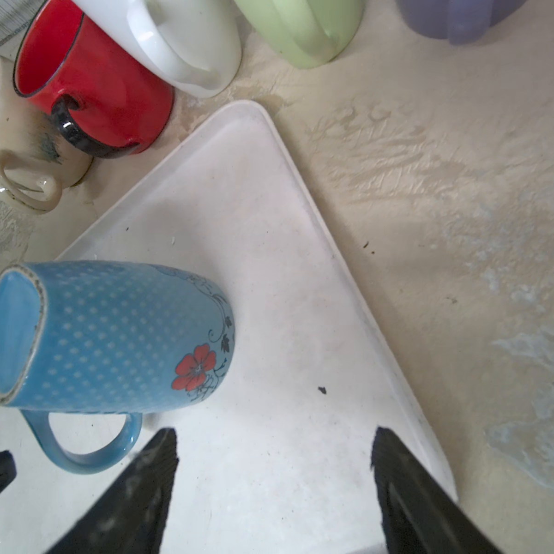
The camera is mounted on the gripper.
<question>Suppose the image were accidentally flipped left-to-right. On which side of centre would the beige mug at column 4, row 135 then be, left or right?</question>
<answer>right</answer>
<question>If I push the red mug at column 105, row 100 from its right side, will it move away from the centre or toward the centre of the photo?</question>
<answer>away from the centre</answer>
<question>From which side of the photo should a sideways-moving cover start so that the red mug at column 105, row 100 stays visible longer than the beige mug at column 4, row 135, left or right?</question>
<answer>left</answer>
